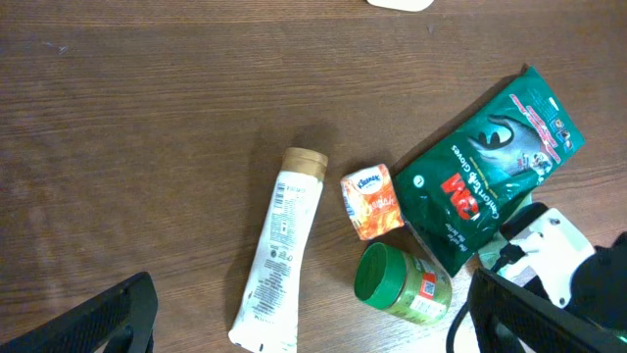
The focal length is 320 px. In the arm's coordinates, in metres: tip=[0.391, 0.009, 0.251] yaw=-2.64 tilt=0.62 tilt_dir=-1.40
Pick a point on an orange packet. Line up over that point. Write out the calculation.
Orange packet: at (370, 202)
Going straight down, the gripper lands at: (258, 235)
Gap right in the picture ≈ 0.120 m
Gap up in the picture ≈ 0.037 m
Picture right, in the arm's axes = (cos(yaw), sin(yaw)) = (cos(-2.64), sin(-2.64)) = (-0.877, -0.481)
Picture up, in the arm's axes = (-sin(yaw), cos(yaw)) = (0.481, -0.877)
Move = gap right · picture right + gap up · picture up = 0.120 · (-0.877, -0.481) + 0.037 · (0.481, -0.877) = (-0.087, -0.090) m
Goal = tip + move = (0.391, 0.009) + (-0.087, -0.090) = (0.304, -0.081) m
Distance to move = √((-0.087)² + (-0.090)²) = 0.125 m
Lined up before moving (within 0.02 m)? 0.125 ≥ 0.02, so no
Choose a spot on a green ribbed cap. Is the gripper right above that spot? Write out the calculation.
Green ribbed cap: at (382, 270)
Going straight down, the gripper lands at: (258, 235)
Gap right in the picture ≈ 0.120 m
Gap up in the picture ≈ -0.031 m
Picture right, in the arm's axes = (cos(yaw), sin(yaw)) = (cos(-2.64), sin(-2.64)) = (-0.877, -0.481)
Picture up, in the arm's axes = (-sin(yaw), cos(yaw)) = (0.481, -0.877)
Move = gap right · picture right + gap up · picture up = 0.120 · (-0.877, -0.481) + (-0.031) · (0.481, -0.877) = (-0.120, -0.031) m
Goal = tip + move = (0.391, 0.009) + (-0.120, -0.031) = (0.271, -0.022) m
Distance to move = √((-0.120)² + (-0.031)²) = 0.124 m
Lined up (within 0.02 m)? 0.124 ≥ 0.02, so no
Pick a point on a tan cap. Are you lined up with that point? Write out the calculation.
Tan cap: at (304, 161)
Going straight down, the gripper lands at: (258, 235)
Gap right in the picture ≈ 0.041 m
Gap up in the picture ≈ 0.077 m
Picture right, in the arm's axes = (cos(yaw), sin(yaw)) = (cos(-2.64), sin(-2.64)) = (-0.877, -0.481)
Picture up, in the arm's axes = (-sin(yaw), cos(yaw)) = (0.481, -0.877)
Move = gap right · picture right + gap up · picture up = 0.041 · (-0.877, -0.481) + 0.077 · (0.481, -0.877) = (0.001, -0.087) m
Goal = tip + move = (0.391, 0.009) + (0.001, -0.087) = (0.392, -0.078) m
Distance to move = √(0.001² + (-0.087)²) = 0.087 m
Lined up (within 0.02 m)? 0.087 ≥ 0.02, so no
